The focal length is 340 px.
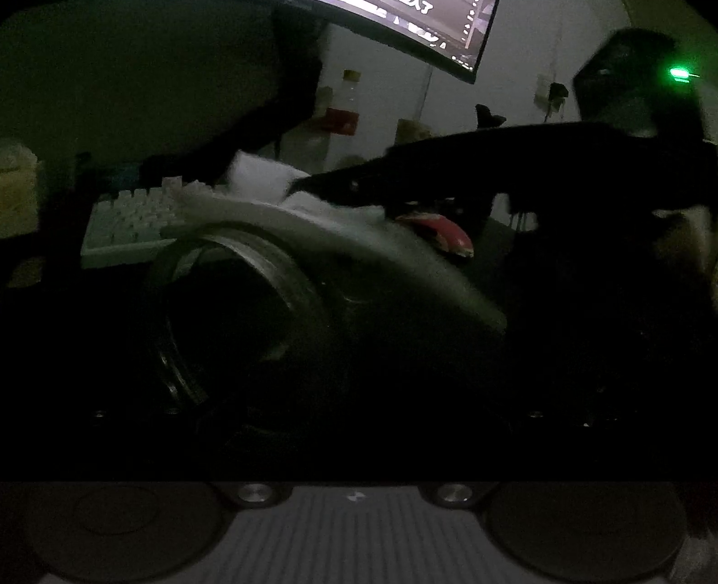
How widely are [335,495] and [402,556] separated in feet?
0.069

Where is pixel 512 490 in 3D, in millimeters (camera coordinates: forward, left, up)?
(57, -32, -41)

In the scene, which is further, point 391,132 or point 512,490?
point 391,132

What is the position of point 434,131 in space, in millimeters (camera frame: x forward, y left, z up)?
(737, -182, 388)

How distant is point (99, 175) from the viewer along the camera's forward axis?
1.159 ft

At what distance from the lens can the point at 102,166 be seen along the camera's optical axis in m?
0.354

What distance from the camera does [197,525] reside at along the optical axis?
46mm

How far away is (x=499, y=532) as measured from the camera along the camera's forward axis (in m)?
0.046

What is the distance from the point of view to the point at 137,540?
38mm

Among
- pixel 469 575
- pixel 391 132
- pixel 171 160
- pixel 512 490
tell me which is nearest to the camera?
pixel 469 575

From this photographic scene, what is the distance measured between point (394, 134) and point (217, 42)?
41.7 cm

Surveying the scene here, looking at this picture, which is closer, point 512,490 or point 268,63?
point 512,490

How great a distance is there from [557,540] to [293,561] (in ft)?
0.151

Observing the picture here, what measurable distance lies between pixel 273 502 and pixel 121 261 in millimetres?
280

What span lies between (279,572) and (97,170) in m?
0.526

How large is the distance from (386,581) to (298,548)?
16 mm

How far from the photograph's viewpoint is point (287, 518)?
51 mm

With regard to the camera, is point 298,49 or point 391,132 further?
point 391,132

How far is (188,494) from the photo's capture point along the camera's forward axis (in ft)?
0.180

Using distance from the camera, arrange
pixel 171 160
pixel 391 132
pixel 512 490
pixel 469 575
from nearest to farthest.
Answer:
pixel 469 575
pixel 512 490
pixel 171 160
pixel 391 132

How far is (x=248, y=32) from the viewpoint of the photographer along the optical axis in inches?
15.13

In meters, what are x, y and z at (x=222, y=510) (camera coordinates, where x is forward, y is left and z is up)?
(0.052, 0.027, -0.042)

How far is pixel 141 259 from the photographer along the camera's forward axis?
25.8 cm
